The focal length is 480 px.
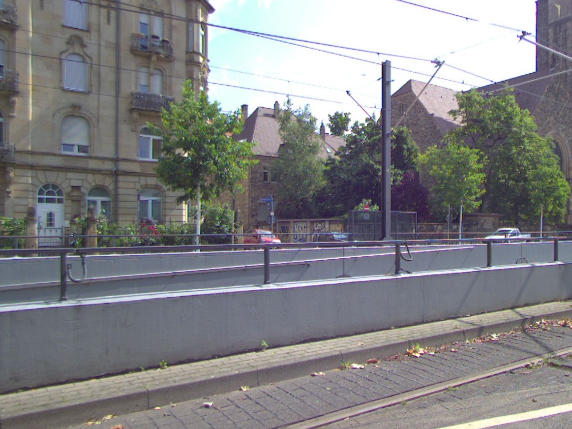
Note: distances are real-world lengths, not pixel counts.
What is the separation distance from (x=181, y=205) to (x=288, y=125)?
929 inches

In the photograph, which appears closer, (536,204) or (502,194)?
(536,204)

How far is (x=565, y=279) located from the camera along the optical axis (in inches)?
331

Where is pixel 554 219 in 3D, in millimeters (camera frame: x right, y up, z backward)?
(31247, -515, -53692)

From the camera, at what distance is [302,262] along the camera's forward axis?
1497 centimetres

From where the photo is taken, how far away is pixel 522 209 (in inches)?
1693

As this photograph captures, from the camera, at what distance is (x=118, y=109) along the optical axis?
30.7 metres

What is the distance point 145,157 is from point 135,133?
1535 millimetres

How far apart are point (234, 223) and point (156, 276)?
15.5 meters

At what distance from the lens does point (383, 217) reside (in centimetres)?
1675

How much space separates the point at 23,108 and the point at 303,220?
24.6 meters

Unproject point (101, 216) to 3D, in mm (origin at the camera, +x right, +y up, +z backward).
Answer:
(-11001, -124, -30310)

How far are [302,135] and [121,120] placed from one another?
81.2 ft

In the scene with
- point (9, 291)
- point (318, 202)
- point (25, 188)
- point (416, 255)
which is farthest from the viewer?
point (318, 202)

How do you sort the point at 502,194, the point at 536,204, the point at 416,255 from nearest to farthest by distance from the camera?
the point at 416,255 → the point at 536,204 → the point at 502,194

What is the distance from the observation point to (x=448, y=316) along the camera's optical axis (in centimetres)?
677

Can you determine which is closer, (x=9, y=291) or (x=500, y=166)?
(x=9, y=291)

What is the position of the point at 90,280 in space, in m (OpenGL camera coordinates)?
(-4.56, -1.50, -11.90)

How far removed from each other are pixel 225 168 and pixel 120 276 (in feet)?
35.8

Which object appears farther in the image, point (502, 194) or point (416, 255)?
point (502, 194)

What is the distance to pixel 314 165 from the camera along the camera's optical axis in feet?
166

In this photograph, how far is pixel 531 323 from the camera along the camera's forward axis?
6.72 meters

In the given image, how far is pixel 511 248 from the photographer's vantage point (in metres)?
20.5
